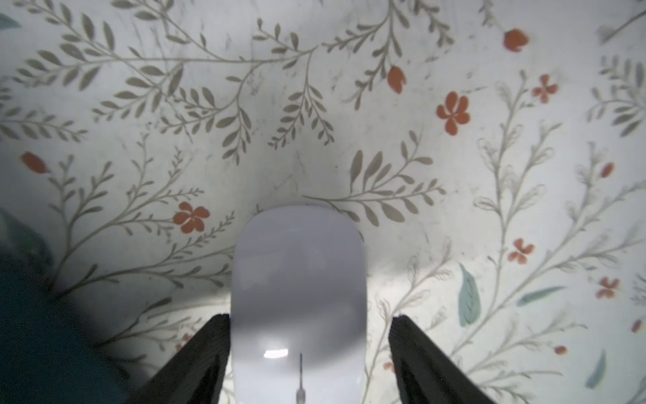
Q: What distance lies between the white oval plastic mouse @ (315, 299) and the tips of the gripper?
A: About 1.5 centimetres.
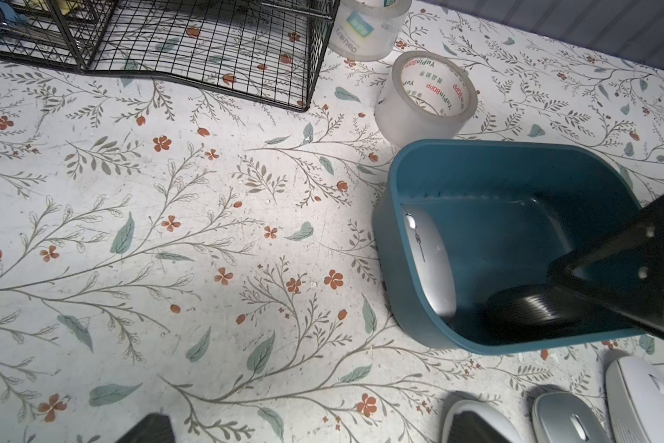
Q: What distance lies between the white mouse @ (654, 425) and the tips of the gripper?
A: About 32.1 centimetres.
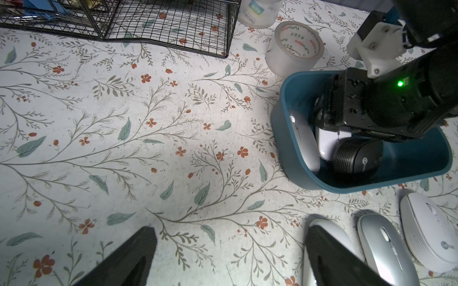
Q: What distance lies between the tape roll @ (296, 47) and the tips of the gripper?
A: About 36.6 centimetres.
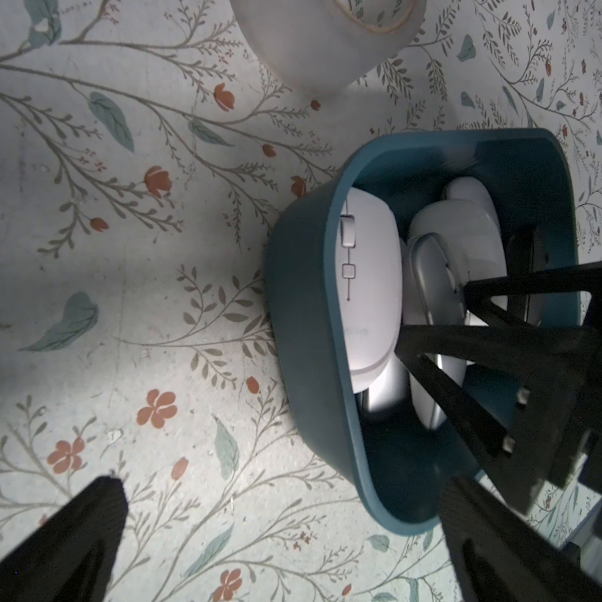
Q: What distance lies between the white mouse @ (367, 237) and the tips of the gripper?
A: About 11.1 centimetres.
